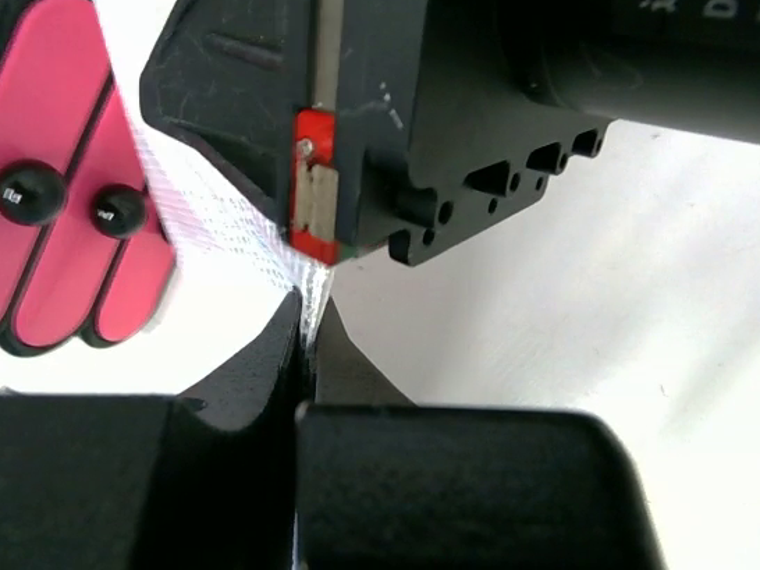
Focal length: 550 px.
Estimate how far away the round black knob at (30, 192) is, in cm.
24.5
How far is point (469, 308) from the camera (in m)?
0.32
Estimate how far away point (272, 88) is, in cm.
10.3
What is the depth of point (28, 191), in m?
0.24
